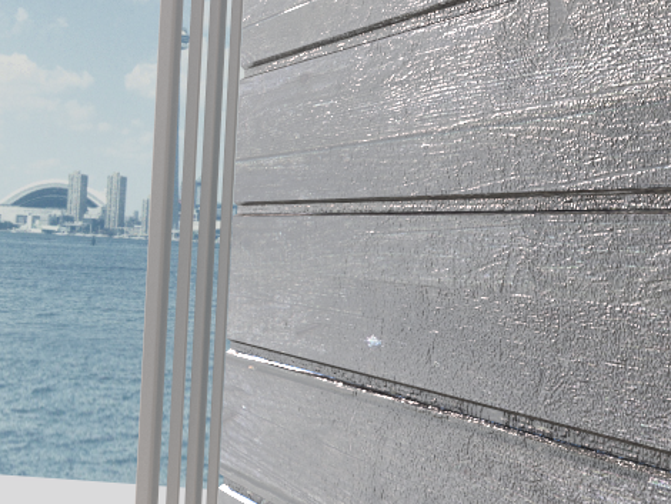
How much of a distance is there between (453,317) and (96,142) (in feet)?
102

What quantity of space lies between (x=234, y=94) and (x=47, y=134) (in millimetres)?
30474

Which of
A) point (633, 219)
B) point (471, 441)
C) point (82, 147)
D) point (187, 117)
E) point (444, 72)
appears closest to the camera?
point (633, 219)

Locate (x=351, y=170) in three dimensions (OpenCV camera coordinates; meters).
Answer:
(0.01, -0.06, 0.94)

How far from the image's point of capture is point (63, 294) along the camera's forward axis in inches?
1226

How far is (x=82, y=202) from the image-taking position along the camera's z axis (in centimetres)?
3109

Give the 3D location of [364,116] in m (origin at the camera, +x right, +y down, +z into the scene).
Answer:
(0.02, -0.10, 0.92)

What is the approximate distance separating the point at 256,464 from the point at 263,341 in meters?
0.11

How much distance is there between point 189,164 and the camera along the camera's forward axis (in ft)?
5.35

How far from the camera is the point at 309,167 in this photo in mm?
1015

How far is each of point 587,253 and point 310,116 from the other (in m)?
0.39

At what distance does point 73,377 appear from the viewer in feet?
102

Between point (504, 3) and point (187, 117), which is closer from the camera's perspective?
point (504, 3)

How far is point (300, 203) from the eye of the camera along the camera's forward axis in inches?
40.9

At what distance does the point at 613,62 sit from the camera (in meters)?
0.66

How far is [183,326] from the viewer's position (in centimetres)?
163

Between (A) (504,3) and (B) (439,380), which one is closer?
(A) (504,3)

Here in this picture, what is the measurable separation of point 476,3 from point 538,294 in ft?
0.66

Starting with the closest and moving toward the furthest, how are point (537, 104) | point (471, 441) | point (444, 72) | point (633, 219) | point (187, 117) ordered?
point (633, 219) → point (537, 104) → point (471, 441) → point (444, 72) → point (187, 117)

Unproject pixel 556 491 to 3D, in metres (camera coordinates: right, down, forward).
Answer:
(0.12, 0.13, 0.68)

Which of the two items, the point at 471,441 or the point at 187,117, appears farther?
the point at 187,117

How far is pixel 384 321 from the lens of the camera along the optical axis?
88 cm

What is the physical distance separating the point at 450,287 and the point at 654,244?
20 cm
